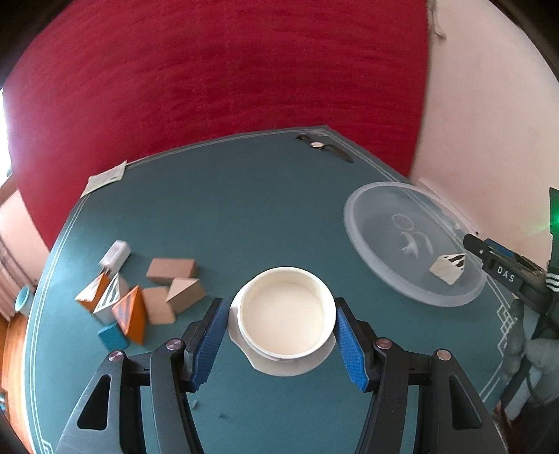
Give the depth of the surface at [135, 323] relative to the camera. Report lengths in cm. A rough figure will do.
Estimated at 17 cm.
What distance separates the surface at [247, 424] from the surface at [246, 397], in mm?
Approximately 24 mm.
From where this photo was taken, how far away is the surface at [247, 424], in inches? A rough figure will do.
That's 5 in.
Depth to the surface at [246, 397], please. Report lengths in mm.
Close to 145 mm.
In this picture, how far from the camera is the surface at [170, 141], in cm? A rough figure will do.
I'd say 51 cm.
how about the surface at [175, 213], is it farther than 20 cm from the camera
yes
